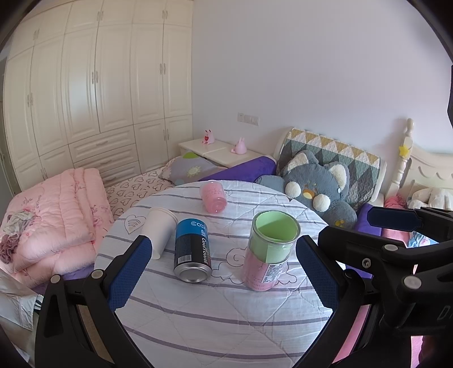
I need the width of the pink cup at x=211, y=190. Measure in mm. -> 58 millimeters
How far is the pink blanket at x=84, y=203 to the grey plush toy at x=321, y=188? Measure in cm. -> 129.7 centimeters
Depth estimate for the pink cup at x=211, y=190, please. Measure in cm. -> 43.2 centimeters
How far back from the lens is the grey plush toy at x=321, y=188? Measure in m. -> 0.791 meters
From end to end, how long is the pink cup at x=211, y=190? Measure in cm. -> 8.5 centimeters
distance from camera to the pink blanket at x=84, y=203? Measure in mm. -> 759 millimeters
